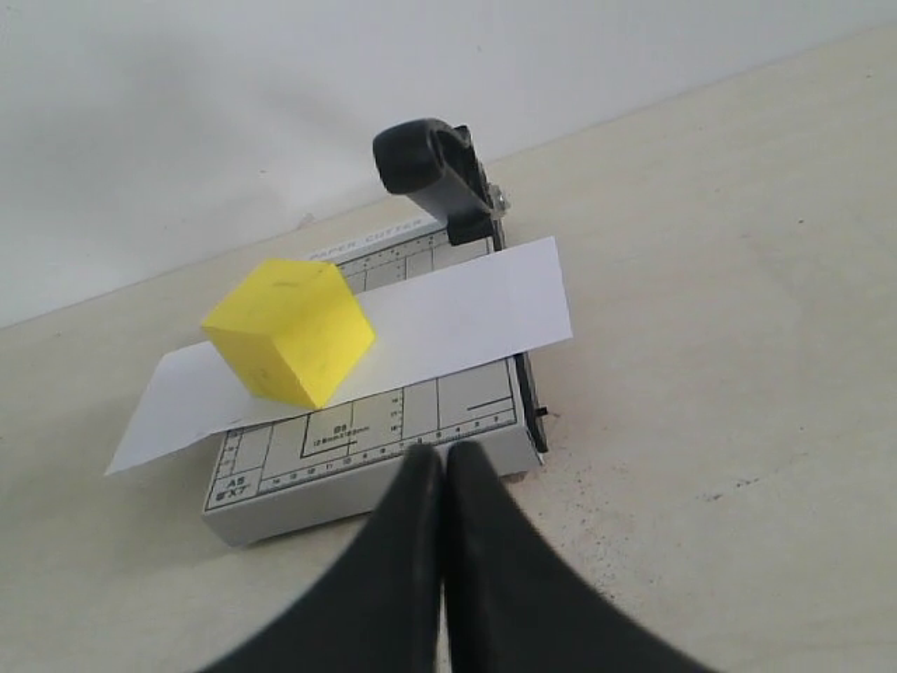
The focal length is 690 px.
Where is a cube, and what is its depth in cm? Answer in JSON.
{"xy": [290, 330], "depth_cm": 36.1}
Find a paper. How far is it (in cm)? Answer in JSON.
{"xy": [478, 311], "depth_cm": 40.3}
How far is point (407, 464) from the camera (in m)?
0.106
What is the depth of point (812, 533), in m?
0.280
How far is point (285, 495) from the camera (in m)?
0.353
